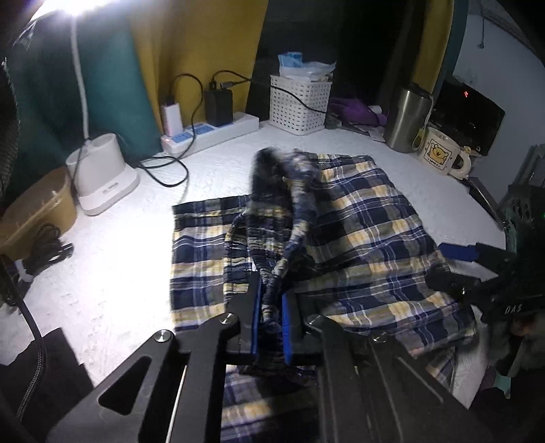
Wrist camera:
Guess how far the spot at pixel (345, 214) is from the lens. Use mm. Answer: approx. 185 mm
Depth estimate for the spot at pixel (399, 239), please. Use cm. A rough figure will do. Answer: approx. 16 cm
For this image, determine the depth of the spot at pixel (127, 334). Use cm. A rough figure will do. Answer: approx. 13 cm
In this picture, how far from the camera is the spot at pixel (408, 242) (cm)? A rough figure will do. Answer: approx. 16 cm
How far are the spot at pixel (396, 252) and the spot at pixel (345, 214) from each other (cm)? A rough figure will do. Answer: approx. 6 cm
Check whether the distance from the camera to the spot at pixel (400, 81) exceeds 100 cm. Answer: no
